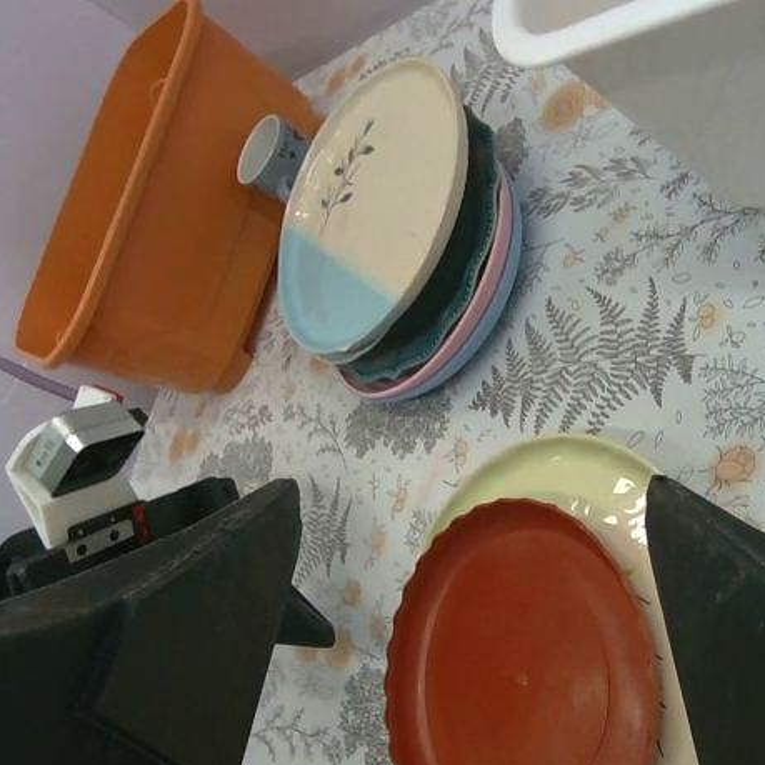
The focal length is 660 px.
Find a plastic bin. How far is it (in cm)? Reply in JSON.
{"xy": [147, 290], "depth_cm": 58.3}
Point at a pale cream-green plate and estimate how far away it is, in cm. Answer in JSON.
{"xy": [595, 479], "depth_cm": 32.3}
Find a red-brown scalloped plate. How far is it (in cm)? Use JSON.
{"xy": [524, 690], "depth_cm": 31.6}
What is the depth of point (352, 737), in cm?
42.8
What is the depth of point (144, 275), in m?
0.579
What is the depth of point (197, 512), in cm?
38.4
